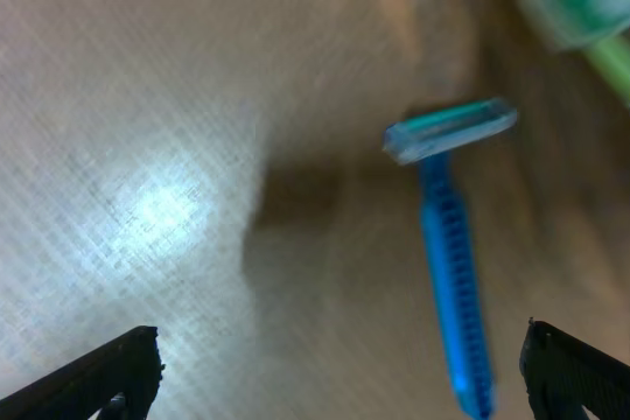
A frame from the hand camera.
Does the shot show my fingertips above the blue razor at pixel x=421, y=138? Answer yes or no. no
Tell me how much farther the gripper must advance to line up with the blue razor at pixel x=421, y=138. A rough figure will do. 0.04 m
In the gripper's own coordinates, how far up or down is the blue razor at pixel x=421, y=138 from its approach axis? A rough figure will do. 0.04 m up
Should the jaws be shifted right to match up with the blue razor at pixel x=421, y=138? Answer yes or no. yes
